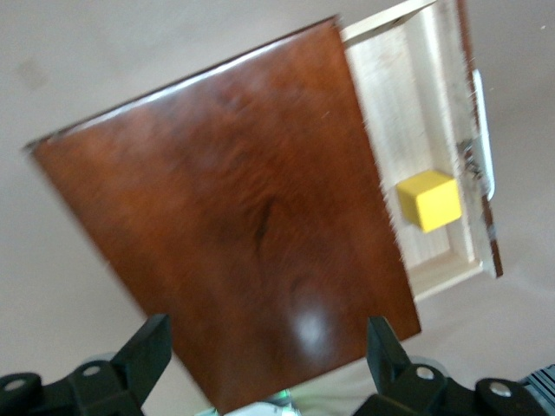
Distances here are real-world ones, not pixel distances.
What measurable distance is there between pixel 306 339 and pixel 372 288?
0.296 feet

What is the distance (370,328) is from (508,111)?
54.6cm

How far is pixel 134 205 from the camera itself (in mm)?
279

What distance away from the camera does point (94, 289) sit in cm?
53.1

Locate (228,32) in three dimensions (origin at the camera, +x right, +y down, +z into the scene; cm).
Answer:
(-6.6, -23.0, 42.9)

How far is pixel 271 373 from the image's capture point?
373 millimetres

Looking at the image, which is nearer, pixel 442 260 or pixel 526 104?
pixel 442 260

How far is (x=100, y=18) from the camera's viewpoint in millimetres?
402

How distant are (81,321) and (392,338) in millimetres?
576

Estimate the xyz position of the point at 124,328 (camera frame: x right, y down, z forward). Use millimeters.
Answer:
(-264, 197, 566)

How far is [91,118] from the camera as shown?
25.3cm

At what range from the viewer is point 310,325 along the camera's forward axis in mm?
357

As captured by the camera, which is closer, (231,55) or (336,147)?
(336,147)

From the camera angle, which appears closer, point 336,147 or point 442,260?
point 336,147

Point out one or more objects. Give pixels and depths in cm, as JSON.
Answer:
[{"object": "yellow block", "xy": [428, 200], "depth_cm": 36.9}]

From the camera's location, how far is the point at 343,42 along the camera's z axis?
0.259m

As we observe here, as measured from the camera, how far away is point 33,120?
1.413ft

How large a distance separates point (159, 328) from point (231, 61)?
19.8cm
